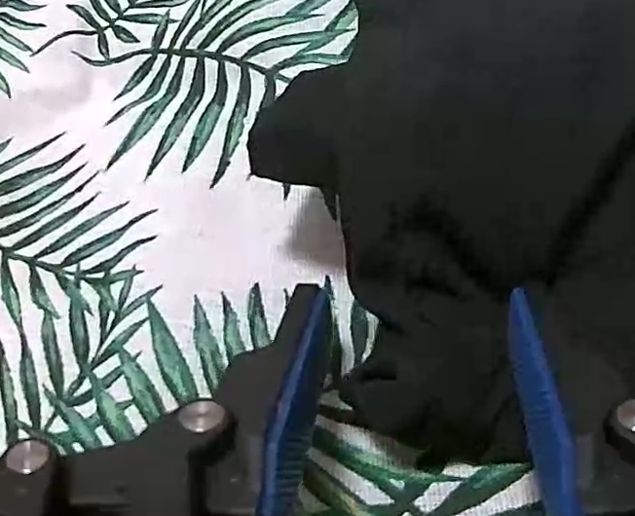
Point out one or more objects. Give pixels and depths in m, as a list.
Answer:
- white bedspread [116, 46]: 0.216 m

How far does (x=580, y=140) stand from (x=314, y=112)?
60 mm

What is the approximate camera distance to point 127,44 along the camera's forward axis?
21.6 centimetres

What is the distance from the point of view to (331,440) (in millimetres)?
123

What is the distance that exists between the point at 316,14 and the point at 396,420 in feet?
0.475

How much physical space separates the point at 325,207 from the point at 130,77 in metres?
0.098

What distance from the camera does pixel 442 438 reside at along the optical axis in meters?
0.114

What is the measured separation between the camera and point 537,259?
0.119 m

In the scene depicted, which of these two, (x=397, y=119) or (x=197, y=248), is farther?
(x=197, y=248)

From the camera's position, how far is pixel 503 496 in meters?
0.110

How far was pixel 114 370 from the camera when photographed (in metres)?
0.141

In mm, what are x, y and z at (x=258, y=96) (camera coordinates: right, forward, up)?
(-20, 187, 51)

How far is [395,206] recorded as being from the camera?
0.404 ft

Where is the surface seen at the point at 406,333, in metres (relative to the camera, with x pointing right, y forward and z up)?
(0.017, 0.119, -0.015)

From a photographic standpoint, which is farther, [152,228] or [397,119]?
[152,228]

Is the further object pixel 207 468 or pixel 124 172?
pixel 124 172

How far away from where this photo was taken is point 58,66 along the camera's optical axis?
0.214 m
